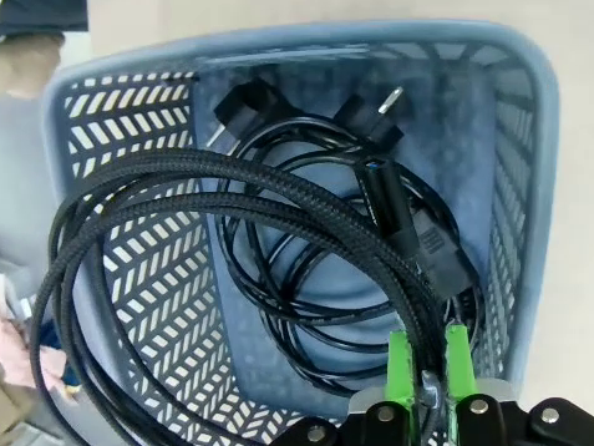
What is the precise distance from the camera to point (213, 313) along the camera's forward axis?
35.2cm

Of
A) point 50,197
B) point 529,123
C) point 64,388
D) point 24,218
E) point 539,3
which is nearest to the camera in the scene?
point 529,123

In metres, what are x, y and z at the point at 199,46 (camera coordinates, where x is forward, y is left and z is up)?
(0.157, 0.037, 0.065)

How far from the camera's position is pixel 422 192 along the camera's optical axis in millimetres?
216

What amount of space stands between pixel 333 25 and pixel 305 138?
111 mm

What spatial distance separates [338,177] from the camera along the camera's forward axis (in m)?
0.284

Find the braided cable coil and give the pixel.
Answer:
(163, 208)

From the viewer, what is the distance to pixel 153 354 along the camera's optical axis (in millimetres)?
284

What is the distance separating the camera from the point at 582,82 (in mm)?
217

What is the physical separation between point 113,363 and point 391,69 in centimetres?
24.1

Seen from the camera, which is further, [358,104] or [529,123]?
[358,104]

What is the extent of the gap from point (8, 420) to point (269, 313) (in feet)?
10.910

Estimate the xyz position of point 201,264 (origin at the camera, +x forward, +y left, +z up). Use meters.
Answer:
(0.331, 0.072, -0.031)

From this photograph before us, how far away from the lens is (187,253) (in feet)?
1.038

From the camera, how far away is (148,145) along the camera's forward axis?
0.879ft

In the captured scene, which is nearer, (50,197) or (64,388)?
(50,197)

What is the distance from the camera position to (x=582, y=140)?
22.8cm

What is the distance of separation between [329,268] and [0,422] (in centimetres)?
343.1
